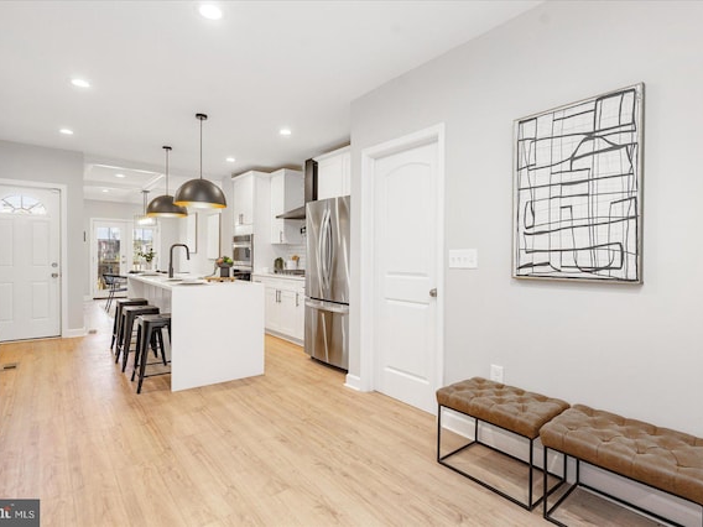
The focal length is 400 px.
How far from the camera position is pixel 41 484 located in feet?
6.58

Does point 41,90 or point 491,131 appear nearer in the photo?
point 491,131

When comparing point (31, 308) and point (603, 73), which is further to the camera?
point (31, 308)

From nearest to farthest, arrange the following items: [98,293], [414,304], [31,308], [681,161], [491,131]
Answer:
[681,161] < [491,131] < [414,304] < [31,308] < [98,293]

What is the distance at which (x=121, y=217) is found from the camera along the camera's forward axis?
10293mm

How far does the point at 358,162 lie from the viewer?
3.50m

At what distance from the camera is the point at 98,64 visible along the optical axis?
2992 millimetres

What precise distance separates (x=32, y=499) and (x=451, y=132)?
3094 millimetres

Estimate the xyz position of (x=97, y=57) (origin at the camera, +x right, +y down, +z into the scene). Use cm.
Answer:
(-185, -150, 288)

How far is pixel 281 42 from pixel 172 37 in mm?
709

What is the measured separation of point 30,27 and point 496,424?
364 centimetres

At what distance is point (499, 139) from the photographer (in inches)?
95.3

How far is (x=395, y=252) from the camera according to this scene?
3.24 metres

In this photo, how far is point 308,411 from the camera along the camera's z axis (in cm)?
301

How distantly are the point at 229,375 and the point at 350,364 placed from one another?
114cm

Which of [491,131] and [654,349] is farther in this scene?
[491,131]

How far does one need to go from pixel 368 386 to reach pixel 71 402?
2369 mm

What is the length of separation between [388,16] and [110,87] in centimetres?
248

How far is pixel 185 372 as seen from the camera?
3448mm

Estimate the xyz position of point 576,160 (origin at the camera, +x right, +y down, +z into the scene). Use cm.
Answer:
(115, -53, 203)

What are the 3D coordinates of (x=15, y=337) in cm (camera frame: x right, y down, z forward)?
(-442, 97, 520)

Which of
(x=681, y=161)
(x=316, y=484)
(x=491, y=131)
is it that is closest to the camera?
(x=681, y=161)

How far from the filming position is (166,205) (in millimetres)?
5016
